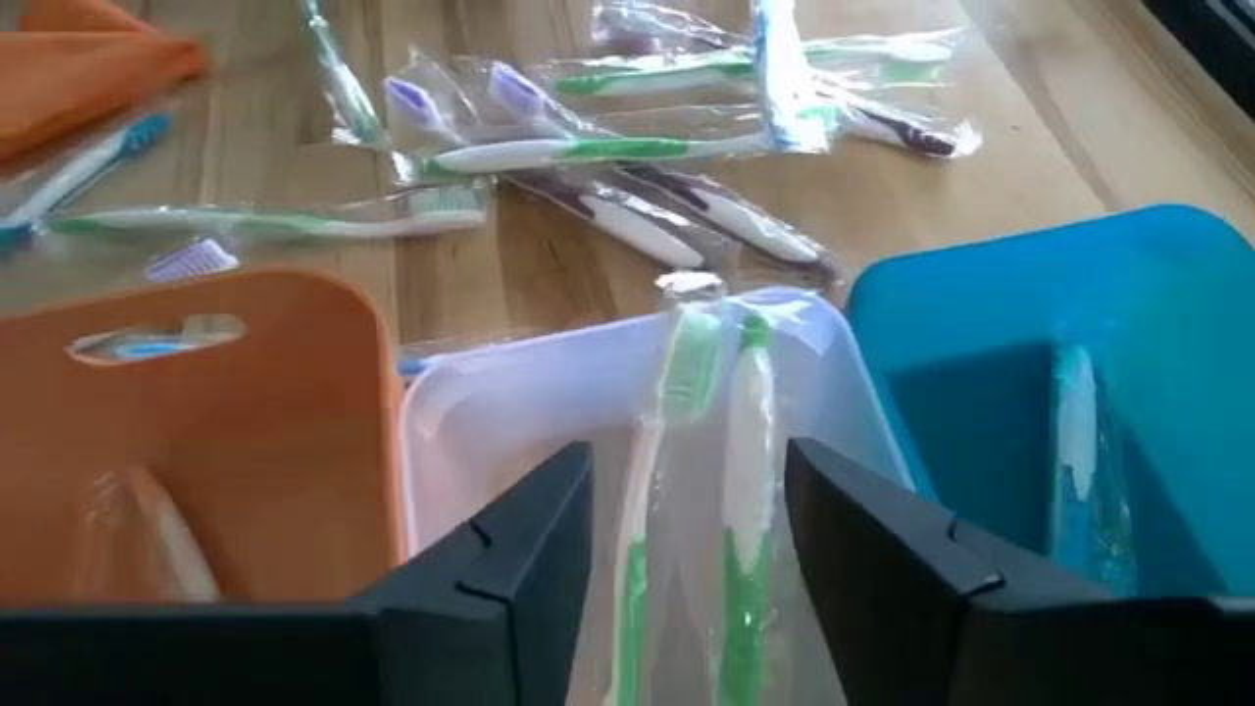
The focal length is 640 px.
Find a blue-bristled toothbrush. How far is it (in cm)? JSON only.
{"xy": [124, 146], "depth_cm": 29.6}
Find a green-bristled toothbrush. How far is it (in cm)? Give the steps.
Pixel: (755, 461)
Endpoints: (724, 509), (773, 512)
Size in pixels = sqrt((773 - 724)**2 + (512 - 509)**2) = 49 px
Real size ~ 1.3 cm
Distance from the camera = focal length * real size / size in pixels = 640 * 1.3 / 49 = 17.0 cm
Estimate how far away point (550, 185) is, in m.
0.28
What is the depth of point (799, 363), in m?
0.18
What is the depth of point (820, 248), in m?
0.26
